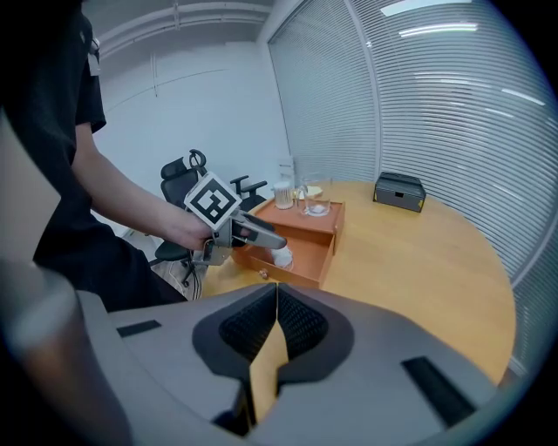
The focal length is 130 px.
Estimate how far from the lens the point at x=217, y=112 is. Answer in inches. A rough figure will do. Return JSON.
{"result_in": 47}
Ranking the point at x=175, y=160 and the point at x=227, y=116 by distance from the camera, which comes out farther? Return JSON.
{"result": "point at x=227, y=116"}
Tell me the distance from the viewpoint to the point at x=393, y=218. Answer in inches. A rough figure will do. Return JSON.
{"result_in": 15}
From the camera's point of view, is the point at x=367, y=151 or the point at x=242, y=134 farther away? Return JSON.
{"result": "point at x=242, y=134"}
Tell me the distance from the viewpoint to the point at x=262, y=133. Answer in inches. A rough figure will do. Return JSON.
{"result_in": 60}
